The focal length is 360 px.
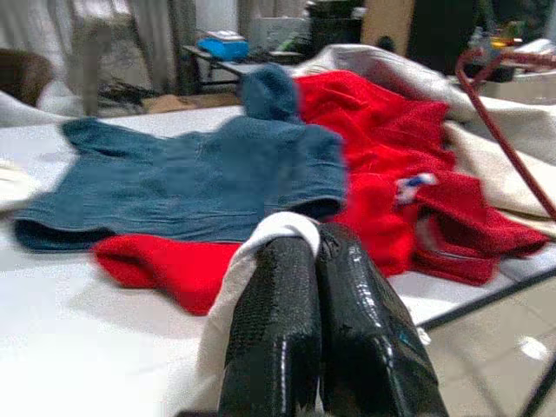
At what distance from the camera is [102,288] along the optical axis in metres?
0.280

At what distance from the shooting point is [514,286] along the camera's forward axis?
11.54 inches

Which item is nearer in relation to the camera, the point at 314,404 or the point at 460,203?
the point at 314,404

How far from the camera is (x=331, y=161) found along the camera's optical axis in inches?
10.78

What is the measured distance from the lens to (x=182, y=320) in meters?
0.253

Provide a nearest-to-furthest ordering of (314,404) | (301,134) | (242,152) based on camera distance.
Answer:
(314,404) → (301,134) → (242,152)

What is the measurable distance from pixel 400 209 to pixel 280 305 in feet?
0.849

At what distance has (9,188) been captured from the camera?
36.9 cm

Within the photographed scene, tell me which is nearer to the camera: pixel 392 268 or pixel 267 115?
pixel 392 268

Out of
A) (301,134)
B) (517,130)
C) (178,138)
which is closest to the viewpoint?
(301,134)

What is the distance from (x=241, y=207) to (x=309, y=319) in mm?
267

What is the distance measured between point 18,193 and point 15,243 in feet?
0.215

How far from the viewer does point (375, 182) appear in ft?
0.963

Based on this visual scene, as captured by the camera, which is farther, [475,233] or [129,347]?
[475,233]

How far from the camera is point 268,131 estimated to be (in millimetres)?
351

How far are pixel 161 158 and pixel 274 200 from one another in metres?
0.266

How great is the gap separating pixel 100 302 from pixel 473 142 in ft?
1.337

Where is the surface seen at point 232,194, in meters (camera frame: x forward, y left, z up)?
(0.347, 0.048, 0.014)

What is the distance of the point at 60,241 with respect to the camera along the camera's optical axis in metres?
0.327

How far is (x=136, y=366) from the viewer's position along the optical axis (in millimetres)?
221

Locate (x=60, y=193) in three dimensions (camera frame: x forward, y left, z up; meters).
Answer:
(0.394, 0.247, 0.017)

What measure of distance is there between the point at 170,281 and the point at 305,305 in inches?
8.41

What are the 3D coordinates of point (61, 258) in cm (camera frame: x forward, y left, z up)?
(31.3, 19.6, -4.4)
